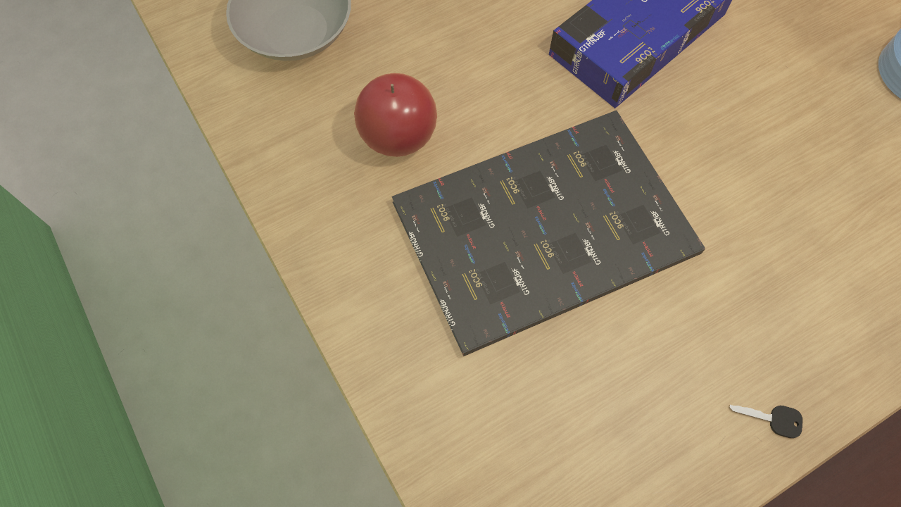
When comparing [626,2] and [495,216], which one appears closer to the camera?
[495,216]

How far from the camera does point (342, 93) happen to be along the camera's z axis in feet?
2.298

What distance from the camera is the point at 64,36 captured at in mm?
1520

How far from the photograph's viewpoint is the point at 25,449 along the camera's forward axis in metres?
0.798

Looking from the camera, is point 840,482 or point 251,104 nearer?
point 251,104

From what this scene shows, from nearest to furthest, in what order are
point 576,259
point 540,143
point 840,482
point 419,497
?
point 419,497 < point 576,259 < point 540,143 < point 840,482

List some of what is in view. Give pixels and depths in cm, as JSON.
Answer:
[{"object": "bowl", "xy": [287, 25], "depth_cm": 73.0}, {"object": "book", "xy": [543, 230], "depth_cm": 62.7}]

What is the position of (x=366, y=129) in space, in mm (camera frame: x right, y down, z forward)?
(-75, -110, 624)

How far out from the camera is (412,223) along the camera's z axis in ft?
2.064

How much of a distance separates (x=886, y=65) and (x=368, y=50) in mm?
517

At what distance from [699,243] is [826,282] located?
117 mm

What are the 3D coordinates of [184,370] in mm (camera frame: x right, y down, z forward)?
(-465, 203, 1225)

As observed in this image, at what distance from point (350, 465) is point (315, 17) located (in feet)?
2.407

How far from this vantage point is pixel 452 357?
1.942 feet

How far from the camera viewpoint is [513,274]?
610mm

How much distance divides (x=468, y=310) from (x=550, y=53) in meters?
0.291

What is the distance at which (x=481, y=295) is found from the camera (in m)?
0.602

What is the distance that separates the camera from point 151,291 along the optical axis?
1284mm
